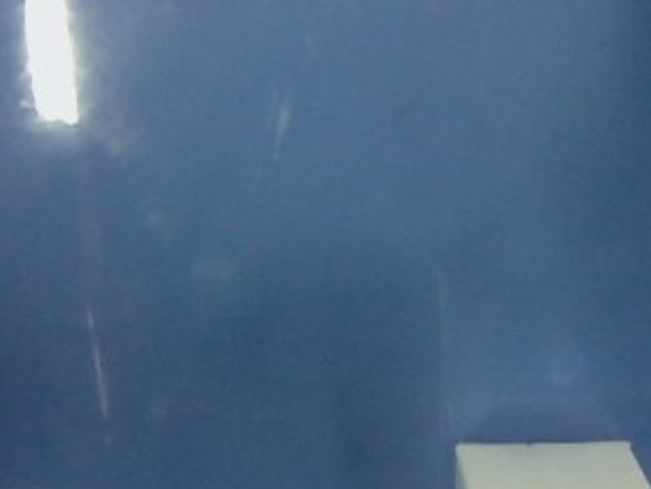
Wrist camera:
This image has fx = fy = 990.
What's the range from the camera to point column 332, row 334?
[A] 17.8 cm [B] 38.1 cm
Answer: [A] 17.8 cm
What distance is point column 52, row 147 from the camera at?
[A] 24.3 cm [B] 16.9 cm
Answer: [B] 16.9 cm
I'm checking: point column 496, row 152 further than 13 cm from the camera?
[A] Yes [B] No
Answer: [A] Yes
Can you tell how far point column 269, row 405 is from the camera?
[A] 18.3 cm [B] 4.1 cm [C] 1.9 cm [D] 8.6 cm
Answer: [A] 18.3 cm
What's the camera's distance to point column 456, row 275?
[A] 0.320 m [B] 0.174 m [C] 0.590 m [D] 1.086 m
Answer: [B] 0.174 m
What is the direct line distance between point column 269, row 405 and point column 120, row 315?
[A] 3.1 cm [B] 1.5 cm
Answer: [A] 3.1 cm
